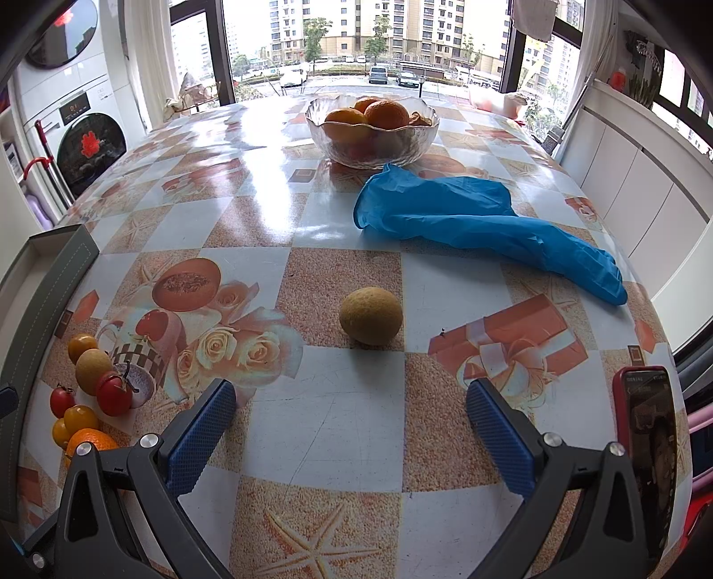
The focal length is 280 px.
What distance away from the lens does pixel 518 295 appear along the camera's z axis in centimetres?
14.1

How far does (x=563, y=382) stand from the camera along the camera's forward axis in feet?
0.356

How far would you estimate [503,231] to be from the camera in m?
0.143

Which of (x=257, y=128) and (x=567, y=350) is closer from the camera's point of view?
(x=567, y=350)

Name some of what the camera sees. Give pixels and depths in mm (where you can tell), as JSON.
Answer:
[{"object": "lone tan fruit", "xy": [370, 315], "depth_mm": 112}, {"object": "red phone", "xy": [646, 446]}, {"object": "blue glove", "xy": [481, 223], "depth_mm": 143}]

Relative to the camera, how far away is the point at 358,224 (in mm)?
158

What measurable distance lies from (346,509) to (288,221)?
170 mm

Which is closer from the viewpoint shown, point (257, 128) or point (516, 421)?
point (516, 421)

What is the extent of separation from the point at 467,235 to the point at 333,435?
129 millimetres

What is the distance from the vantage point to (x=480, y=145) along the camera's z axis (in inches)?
10.66

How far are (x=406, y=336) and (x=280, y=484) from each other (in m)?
0.087

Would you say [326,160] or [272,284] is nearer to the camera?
[272,284]

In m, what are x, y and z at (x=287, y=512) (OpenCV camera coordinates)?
(-0.024, 0.081, 0.082)

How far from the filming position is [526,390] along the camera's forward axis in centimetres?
10.9

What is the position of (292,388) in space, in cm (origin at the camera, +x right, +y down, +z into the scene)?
(-2.5, 3.6, 11.3)

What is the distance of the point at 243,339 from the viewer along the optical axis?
127 millimetres

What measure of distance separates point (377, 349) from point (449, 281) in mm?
60

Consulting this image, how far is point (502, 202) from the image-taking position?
0.173m
